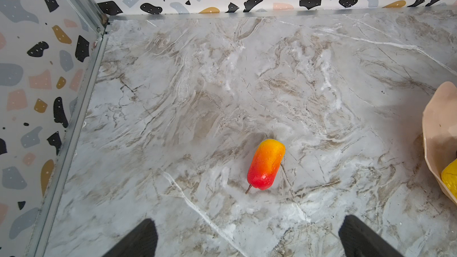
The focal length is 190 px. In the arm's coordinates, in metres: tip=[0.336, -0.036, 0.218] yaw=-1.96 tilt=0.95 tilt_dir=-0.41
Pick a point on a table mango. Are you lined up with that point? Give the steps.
Table mango: at (265, 164)
Where the gripper would land if lowered vertically: (243, 228)
Offset right in the image ≈ 0.032 m
Offset up in the image ≈ 0.078 m
Image right, in the arm's axes = (cos(yaw), sin(yaw)) = (cos(-1.96), sin(-1.96)) = (-0.379, -0.925)
Image up, in the arm's axes = (-sin(yaw), cos(yaw)) = (0.925, -0.379)
Move = offset right * image right + offset up * image up = 0.032 * (-0.379, -0.925) + 0.078 * (0.925, -0.379) = (0.060, -0.059) m
Goal = tip + move = (0.336, -0.036) + (0.060, -0.059) = (0.396, -0.095) m
Length of the move = sqrt(0.060^2 + (-0.059)^2) = 0.084 m
Lined up (within 0.02 m)? 0.084 >= 0.02, so no
